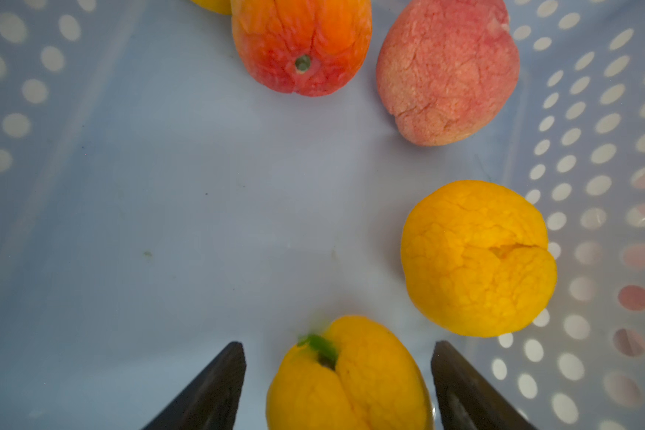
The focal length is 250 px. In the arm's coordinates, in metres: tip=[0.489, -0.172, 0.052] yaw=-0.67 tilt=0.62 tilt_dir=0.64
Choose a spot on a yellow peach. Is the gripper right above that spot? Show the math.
Yellow peach: pixel (348, 387)
Spot straight below the gripper: (339, 356)
Offset right in the image ≈ 0.000 m
Offset up in the image ≈ -0.003 m
Image right, in the arm's axes = (cos(yaw), sin(yaw)) = (cos(-0.67), sin(-0.67)) = (0.784, -0.621)
Image up, in the arm's axes = (-sin(yaw), cos(yaw)) = (0.621, 0.784)
Move = offset right · image right + offset up · image up = 0.000 · (0.784, -0.621) + (-0.003) · (0.621, 0.784) = (-0.002, -0.002) m
Goal = tip + move = (0.489, -0.172) + (-0.002, -0.002) = (0.487, -0.174) m
Length of the move = √((-0.002)² + (-0.002)²) = 0.003 m
Lined up (within 0.02 m)? 0.003 < 0.02, so yes
